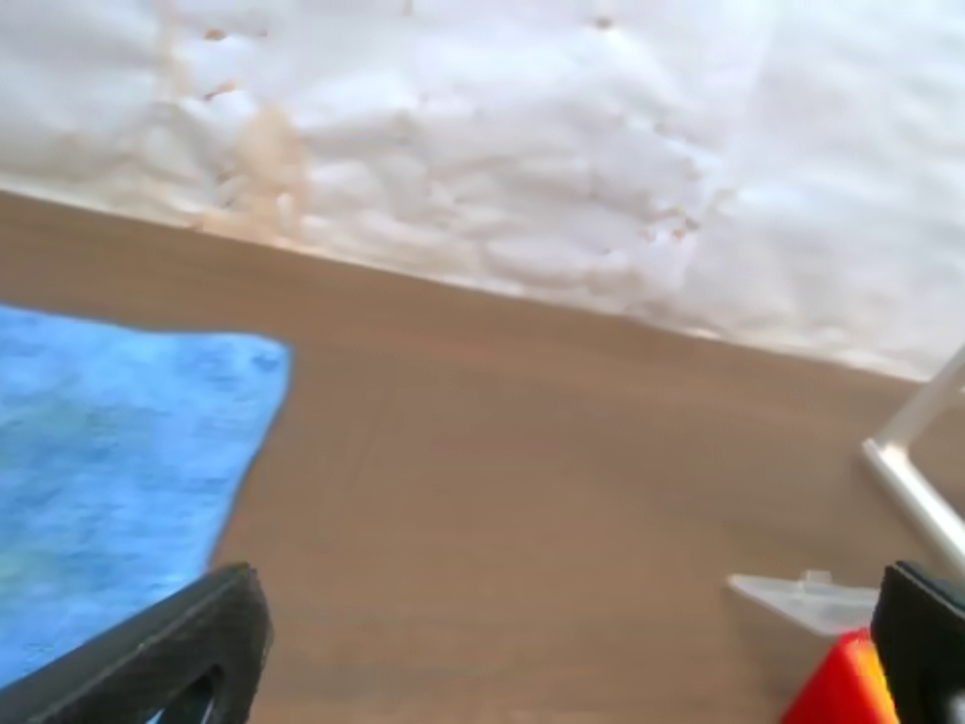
[request] Can you see if the cloth seen at (97, 421) is left of the fingertips? Answer yes or no.
[reply] yes
